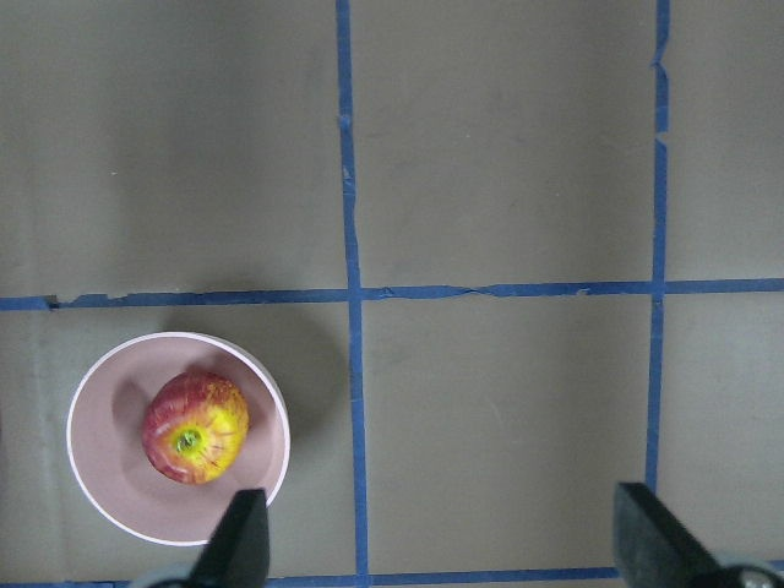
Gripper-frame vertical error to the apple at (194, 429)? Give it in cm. down: 5.6 cm
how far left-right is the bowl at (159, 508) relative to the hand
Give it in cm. left: 18.4 cm
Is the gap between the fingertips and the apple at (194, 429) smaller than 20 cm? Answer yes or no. no
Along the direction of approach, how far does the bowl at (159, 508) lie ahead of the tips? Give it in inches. 9.5 in
